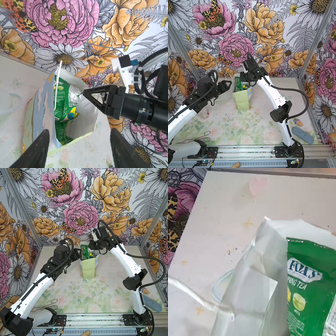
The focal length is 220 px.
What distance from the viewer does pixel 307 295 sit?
0.527 feet

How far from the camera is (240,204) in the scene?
0.580 m

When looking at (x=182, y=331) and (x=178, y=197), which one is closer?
(x=182, y=331)

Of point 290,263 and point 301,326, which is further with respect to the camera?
point 290,263

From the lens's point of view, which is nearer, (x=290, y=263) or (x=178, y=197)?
(x=290, y=263)

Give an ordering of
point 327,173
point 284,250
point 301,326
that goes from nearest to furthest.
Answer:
point 301,326 → point 284,250 → point 327,173

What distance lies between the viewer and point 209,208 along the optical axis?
0.635m

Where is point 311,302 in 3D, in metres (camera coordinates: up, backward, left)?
(-0.035, -0.155, -0.044)

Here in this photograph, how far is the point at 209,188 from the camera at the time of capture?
2.168 feet

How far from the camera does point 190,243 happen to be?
63.0cm

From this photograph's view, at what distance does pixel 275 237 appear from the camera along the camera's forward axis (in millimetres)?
168

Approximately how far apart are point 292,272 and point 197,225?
49.6 cm

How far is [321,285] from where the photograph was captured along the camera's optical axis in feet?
0.514

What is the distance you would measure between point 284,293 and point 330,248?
0.177 feet

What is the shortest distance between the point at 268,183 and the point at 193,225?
9.07 inches

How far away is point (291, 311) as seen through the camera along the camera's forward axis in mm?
171

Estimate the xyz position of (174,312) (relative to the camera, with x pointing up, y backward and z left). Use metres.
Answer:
(-0.140, -0.584, 0.179)

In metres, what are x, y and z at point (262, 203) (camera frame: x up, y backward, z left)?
(0.104, -0.540, -0.031)

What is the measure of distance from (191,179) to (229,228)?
24.1 centimetres

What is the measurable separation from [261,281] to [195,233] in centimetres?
48.3

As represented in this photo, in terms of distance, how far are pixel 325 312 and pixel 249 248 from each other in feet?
0.228

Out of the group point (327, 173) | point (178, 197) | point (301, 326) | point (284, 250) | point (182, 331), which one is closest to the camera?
point (301, 326)

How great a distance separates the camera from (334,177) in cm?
46.1
